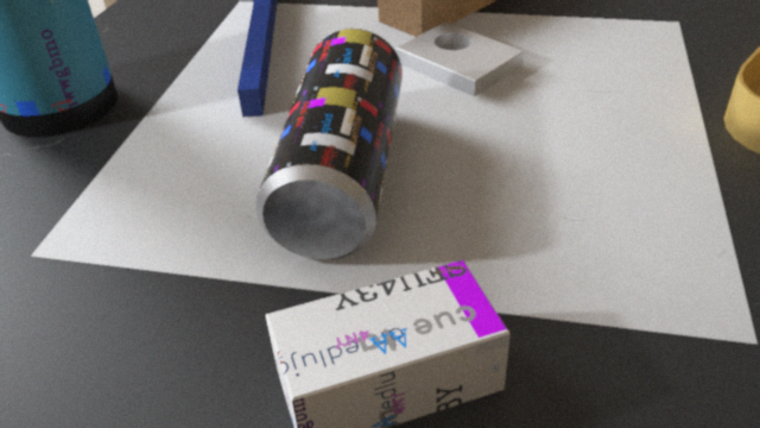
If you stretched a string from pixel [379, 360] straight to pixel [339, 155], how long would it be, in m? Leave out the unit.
0.098
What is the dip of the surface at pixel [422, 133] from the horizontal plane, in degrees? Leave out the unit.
0
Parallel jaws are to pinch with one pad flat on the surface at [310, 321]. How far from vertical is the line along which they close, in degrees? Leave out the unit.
0
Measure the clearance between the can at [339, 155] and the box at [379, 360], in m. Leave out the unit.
0.041
